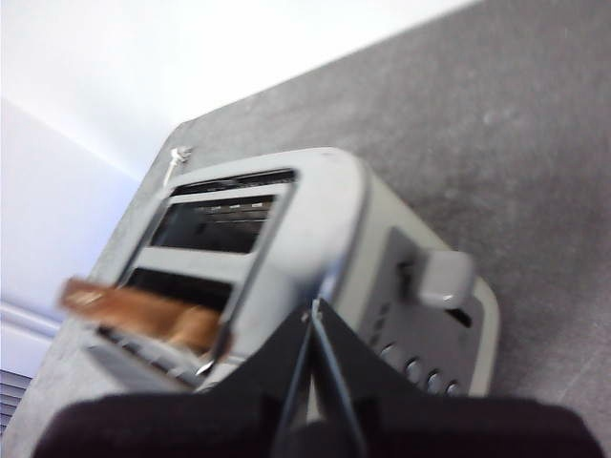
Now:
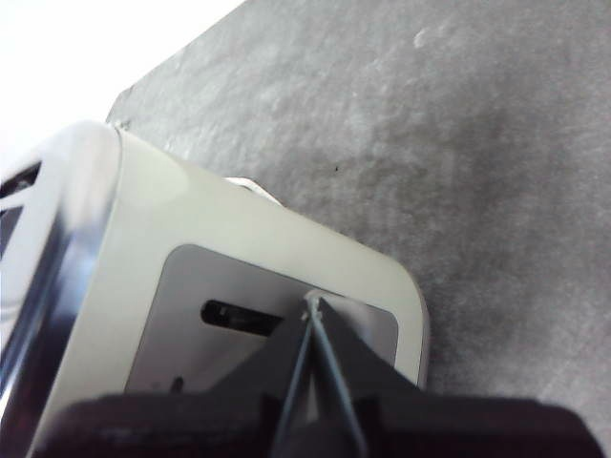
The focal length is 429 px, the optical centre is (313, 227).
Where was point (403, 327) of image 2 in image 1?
[487, 312]
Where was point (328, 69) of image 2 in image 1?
[405, 129]
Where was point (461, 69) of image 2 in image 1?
[523, 143]
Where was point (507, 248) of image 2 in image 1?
[558, 270]
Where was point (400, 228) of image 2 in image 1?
[470, 252]
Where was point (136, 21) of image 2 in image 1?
[222, 67]
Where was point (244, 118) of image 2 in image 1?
hidden
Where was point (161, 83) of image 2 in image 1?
[230, 120]
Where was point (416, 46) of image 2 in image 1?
[486, 122]
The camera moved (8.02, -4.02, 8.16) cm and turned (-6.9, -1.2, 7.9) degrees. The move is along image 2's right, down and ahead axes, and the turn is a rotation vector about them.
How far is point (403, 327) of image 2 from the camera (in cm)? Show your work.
Same point in image 1: (487, 312)
Lens distortion: small
Corrected for the turn = (487, 312) rotated by (6.9, 1.2, -7.9) degrees = (502, 235)
Parallax in x = 502 − 403 = 99 px
Pixels from centre = 502 − 313 = 189 px
Depth = (focal length × move right − pixels from centre × move ahead) ÷ parallax = (429 × 8.02 − 189 × 8.16) ÷ 99 = (3440.58 − 1542.24) ÷ 99 = 1898.34 ÷ 99 = 19.2 cm
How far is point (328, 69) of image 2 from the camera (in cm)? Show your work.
Same point in image 1: (405, 129)
Lens distortion: small
Corrected for the turn = (405, 129) rotated by (6.9, 1.2, -7.9) degrees = (399, 59)
Parallax in x = 399 − 328 = 71 px
Pixels from centre = 399 − 313 = 86 px
Depth = (focal length × move right − pixels from centre × move ahead) ÷ parallax = (429 × 8.02 − 86 × 8.16) ÷ 71 = (3440.58 − 701.76) ÷ 71 = 2738.82 ÷ 71 = 38.6 cm
